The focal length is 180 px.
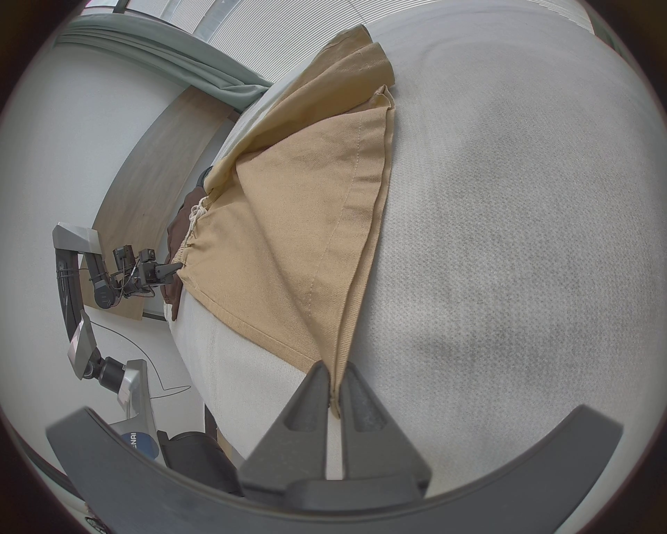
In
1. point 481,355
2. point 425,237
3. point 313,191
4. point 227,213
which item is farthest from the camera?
point 227,213

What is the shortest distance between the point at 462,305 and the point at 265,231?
12.5 cm

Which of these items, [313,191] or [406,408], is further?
[313,191]

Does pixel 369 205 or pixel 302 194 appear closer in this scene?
pixel 369 205

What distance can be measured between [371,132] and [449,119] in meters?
0.054

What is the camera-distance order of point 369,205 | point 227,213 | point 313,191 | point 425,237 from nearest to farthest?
point 425,237 → point 369,205 → point 313,191 → point 227,213

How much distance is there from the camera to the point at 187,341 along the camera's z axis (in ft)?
0.946

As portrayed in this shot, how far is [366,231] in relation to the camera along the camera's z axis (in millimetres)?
96

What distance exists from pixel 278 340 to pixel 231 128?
150.5 cm

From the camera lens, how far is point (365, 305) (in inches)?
3.42

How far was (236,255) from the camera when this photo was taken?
181 mm

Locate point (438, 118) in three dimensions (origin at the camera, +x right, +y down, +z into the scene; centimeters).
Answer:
(7.0, -9.9, 8.7)

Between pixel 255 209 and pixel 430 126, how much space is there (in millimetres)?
143

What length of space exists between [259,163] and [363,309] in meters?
0.180

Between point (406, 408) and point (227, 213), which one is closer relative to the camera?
point (406, 408)

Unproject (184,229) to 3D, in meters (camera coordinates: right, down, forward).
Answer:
(-0.435, -0.113, 0.433)

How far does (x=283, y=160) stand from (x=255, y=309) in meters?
0.133

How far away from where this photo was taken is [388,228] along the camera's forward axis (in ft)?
0.299

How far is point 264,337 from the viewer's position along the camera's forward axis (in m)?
0.125

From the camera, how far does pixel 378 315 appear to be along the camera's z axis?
8.2 cm

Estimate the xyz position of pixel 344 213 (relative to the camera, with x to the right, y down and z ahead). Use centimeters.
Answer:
(0.7, -3.2, 10.3)

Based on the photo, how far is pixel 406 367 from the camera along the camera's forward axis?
0.068 meters

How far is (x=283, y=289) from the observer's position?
0.407 ft
